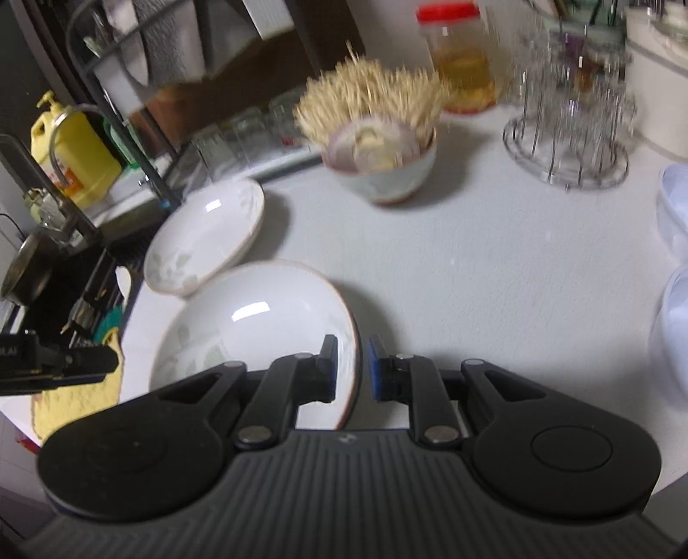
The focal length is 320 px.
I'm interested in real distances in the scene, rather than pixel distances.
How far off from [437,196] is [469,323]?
0.150 m

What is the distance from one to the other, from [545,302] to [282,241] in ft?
0.893

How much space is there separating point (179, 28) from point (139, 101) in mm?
118

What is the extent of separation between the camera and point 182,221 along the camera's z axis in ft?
1.350

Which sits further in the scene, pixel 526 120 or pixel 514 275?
pixel 526 120

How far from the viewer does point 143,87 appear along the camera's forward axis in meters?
0.310

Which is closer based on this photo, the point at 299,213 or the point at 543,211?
the point at 543,211

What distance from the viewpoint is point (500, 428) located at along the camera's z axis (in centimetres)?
5.4

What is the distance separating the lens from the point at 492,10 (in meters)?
0.319

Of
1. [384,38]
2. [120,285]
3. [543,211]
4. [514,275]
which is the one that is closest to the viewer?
[514,275]

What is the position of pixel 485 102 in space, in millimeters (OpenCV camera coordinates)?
(206, -241, 396)

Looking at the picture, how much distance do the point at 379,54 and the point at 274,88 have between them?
0.586 ft

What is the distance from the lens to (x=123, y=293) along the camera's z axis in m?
0.503

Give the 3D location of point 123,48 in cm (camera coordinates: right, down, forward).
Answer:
(-28.1, -27.2, 25.3)

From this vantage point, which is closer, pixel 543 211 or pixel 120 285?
pixel 543 211

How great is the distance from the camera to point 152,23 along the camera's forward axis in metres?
0.242

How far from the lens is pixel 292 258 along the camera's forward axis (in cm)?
32.9

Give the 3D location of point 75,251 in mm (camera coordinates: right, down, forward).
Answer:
(-707, -33, 602)

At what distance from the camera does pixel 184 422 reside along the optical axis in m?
0.054

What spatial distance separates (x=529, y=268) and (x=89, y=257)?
2.840ft

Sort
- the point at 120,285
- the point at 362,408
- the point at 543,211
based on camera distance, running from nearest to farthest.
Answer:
the point at 362,408 < the point at 543,211 < the point at 120,285

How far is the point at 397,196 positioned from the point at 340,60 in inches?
9.37

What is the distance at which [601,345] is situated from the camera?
17.7 cm
